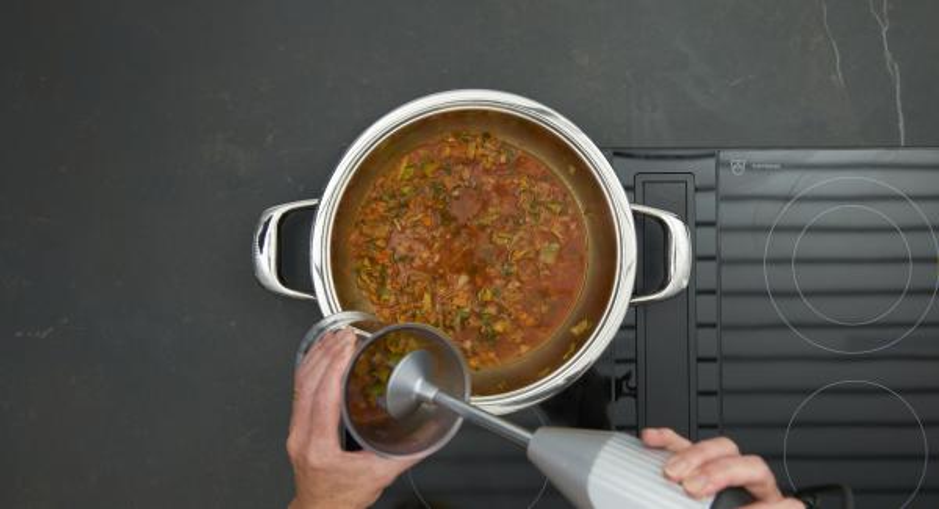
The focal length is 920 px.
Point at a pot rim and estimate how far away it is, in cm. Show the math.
Location: (526, 115)
Edge pixels: (360, 137), (623, 312)
Apparent size = √((623 − 360)² + (312 − 137)²) = 316 px
True size ≈ 24.6 cm
Distance = focal length × true size ÷ apparent size = 920 × 24.6 ÷ 316 = 71.6 cm
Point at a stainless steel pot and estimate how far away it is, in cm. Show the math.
Location: (539, 143)
Edge pixels: (269, 209), (686, 281)
Apparent size = √((686 − 269)² + (281 − 209)²) = 423 px
True size ≈ 34.0 cm
Distance = focal length × true size ÷ apparent size = 920 × 34.0 ÷ 423 = 73.9 cm
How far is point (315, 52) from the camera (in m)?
0.847
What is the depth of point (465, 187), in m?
0.784
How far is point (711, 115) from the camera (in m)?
0.839
